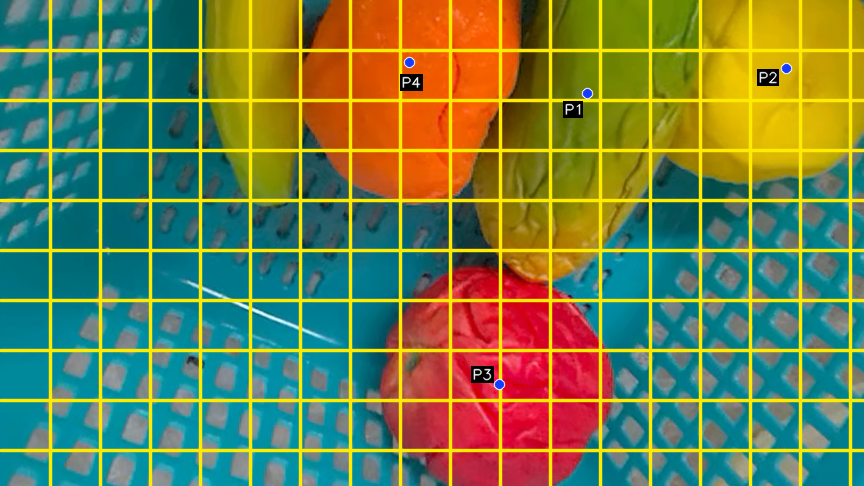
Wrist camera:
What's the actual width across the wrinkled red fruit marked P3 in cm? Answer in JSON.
{"value_cm": 6.8}

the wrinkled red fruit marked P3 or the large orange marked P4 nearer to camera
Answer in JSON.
{"value": "large orange"}

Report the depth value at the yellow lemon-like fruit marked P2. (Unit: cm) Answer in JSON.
{"value_cm": 21.1}

